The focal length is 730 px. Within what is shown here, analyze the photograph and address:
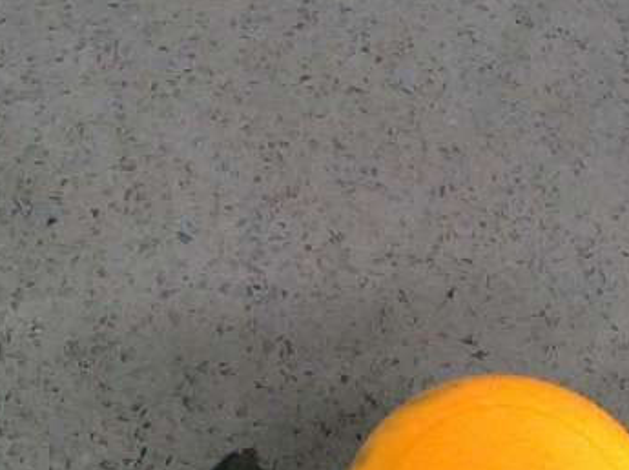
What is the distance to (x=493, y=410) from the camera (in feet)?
0.269

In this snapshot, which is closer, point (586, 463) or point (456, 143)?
point (586, 463)

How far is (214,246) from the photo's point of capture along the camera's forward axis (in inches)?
7.41

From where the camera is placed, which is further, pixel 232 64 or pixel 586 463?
pixel 232 64

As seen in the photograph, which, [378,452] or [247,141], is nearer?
[378,452]

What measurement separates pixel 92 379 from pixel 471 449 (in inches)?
4.35

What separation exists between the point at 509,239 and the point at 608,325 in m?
0.035

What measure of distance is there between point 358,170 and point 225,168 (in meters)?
0.037

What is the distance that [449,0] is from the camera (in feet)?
0.814

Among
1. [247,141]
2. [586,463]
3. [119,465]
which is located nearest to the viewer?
[586,463]

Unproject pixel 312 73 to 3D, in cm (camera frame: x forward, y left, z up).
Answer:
(22.3, 0.0, 4.7)

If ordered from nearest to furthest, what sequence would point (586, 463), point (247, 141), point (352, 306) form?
point (586, 463) < point (352, 306) < point (247, 141)

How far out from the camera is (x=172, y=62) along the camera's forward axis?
0.217 m

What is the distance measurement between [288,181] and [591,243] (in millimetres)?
87

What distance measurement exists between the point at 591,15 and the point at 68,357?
0.203m

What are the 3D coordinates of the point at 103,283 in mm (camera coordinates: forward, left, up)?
(179, 51, -12)

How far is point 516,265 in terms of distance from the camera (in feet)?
0.644

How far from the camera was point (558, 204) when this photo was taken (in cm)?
20.9

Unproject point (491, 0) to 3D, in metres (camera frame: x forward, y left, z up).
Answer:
(0.251, -0.060, 0.078)

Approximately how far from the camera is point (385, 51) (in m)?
0.232

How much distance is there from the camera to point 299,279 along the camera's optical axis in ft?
0.612

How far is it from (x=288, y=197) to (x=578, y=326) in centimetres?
8.5

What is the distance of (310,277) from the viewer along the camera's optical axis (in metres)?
0.187
